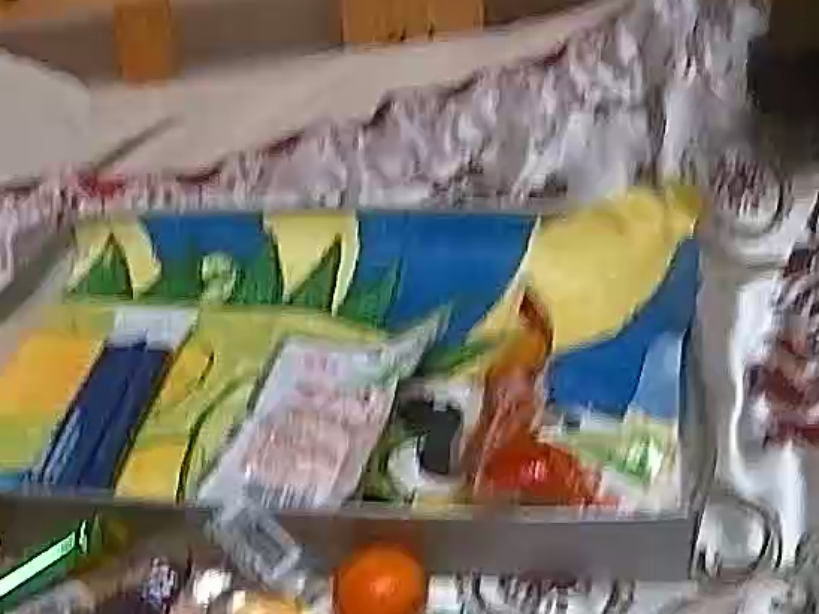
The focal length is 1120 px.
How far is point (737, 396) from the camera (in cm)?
48.3
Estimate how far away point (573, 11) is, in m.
0.912
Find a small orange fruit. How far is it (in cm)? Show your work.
Location: (381, 584)
Edges: (332, 590), (428, 590)
Span in the image = 428 - 332 = 96 px
Physical span ≈ 3.4 cm
Depth = focal length * physical span / span in the image = 1120 * 3.4 / 96 = 39.7 cm
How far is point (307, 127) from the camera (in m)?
0.809
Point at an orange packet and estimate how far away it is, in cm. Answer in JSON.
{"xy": [528, 457], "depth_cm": 40.3}
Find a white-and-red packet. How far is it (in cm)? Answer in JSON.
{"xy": [319, 438], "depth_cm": 48.3}
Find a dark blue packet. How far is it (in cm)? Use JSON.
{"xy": [105, 405], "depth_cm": 52.2}
